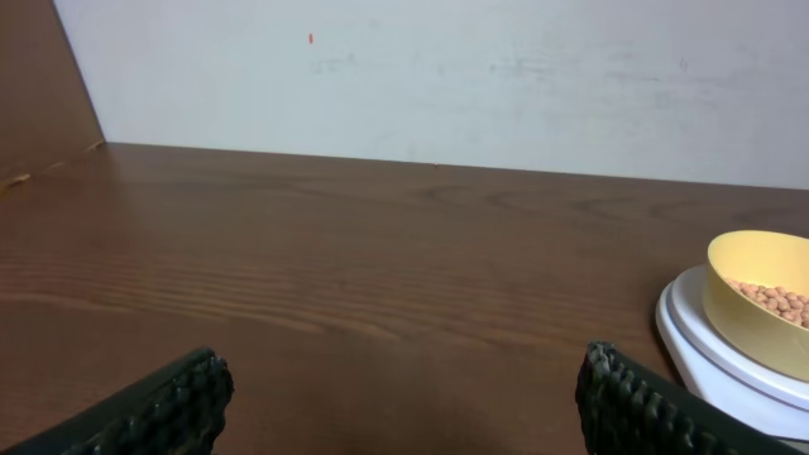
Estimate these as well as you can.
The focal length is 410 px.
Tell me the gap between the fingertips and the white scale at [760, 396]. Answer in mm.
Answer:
287 millimeters
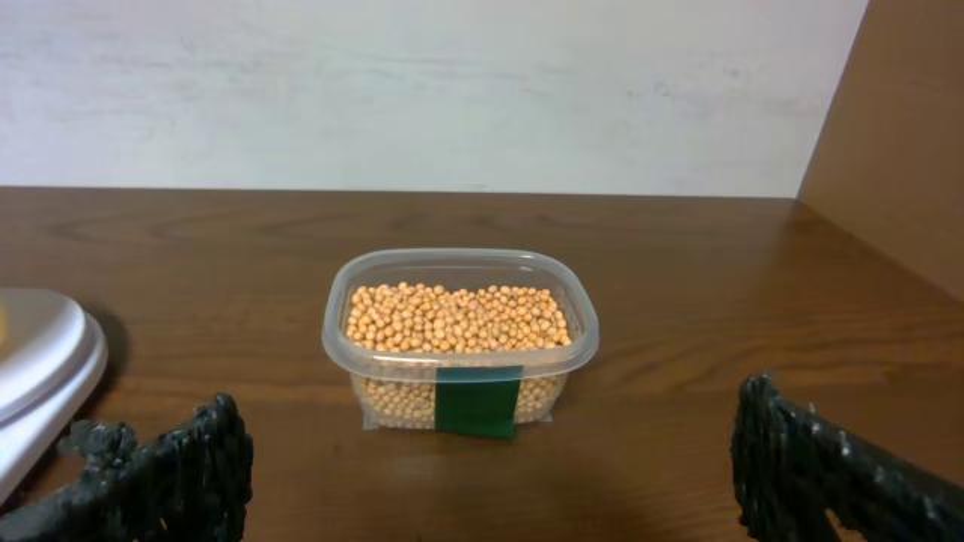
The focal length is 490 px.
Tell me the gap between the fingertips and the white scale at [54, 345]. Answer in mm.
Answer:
319 millimeters
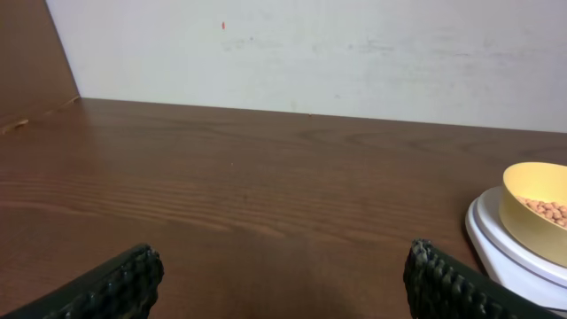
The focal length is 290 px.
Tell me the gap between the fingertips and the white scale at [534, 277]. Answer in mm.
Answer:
286 millimeters
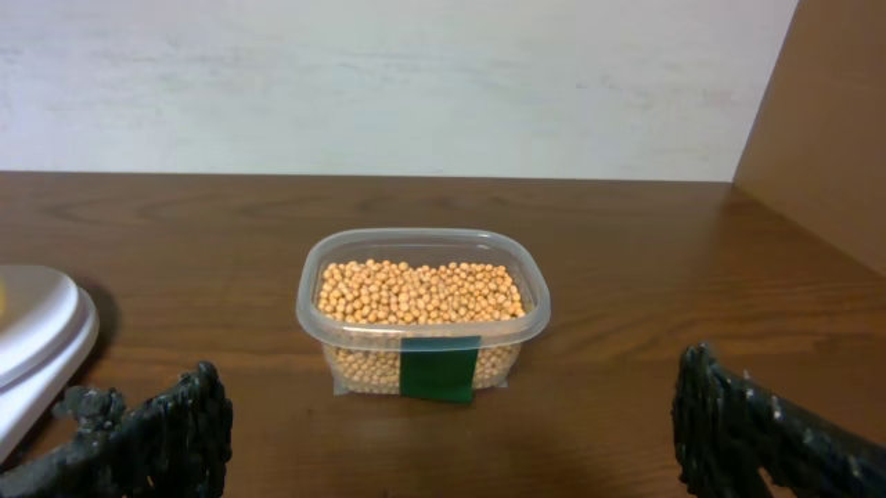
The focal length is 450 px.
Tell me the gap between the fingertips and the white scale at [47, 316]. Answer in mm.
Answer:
322 millimeters
